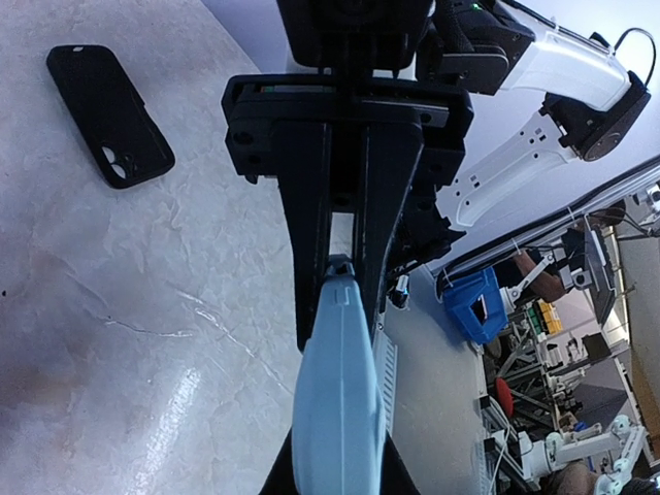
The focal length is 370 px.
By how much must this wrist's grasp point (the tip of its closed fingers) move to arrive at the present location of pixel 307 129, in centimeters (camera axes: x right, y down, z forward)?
(-1.0, -9.3, 3.1)

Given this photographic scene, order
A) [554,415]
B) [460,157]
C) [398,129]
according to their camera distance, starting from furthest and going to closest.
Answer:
[554,415]
[460,157]
[398,129]

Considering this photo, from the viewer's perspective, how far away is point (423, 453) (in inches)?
17.38

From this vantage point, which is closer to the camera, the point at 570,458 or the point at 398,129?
the point at 398,129

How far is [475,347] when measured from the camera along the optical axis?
868 mm

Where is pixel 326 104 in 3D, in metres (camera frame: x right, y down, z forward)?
(-0.002, -0.052, 0.126)

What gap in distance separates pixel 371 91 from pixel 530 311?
13.578ft

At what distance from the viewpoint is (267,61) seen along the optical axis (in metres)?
0.58

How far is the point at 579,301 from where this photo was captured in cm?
339.5

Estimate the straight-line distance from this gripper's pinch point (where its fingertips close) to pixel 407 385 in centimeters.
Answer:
43.4

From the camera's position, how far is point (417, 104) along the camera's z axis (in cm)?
12.9

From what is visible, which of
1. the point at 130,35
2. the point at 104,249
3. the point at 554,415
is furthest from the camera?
the point at 554,415

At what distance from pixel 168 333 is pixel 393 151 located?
19.9 cm

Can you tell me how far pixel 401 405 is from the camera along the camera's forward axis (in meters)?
0.45

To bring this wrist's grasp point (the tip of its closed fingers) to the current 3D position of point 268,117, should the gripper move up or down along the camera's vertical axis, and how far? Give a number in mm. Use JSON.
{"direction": "up", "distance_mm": 98}

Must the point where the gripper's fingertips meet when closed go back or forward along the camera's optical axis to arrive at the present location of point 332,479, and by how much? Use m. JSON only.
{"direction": "back", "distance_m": 0.043}

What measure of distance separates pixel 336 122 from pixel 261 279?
0.793ft

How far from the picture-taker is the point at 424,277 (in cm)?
77.2

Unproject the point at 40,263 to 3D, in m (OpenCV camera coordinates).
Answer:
(-0.176, 0.009, 0.172)

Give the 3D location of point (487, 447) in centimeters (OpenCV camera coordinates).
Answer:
(33.3, 42.4, 65.0)

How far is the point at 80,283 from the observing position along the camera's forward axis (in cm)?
19.2

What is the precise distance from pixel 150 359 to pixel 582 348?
13.161 ft

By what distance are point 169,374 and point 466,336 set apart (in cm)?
77.3

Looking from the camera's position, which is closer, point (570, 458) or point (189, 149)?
point (189, 149)

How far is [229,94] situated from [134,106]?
0.676 feet

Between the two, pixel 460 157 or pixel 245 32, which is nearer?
pixel 460 157

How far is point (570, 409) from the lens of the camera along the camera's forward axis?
110.48 inches
